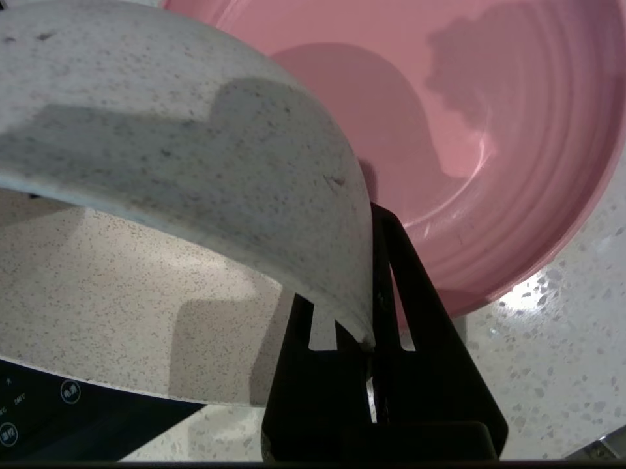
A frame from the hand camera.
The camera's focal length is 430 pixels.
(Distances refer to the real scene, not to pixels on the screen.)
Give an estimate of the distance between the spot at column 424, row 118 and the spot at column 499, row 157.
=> Approx. 1.4 in.
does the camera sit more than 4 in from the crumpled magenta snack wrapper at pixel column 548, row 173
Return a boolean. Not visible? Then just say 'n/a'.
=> n/a
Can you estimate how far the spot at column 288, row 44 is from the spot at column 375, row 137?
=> Approx. 2.5 in.
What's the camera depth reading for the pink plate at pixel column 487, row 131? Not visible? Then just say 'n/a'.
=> Approx. 7.1 in.
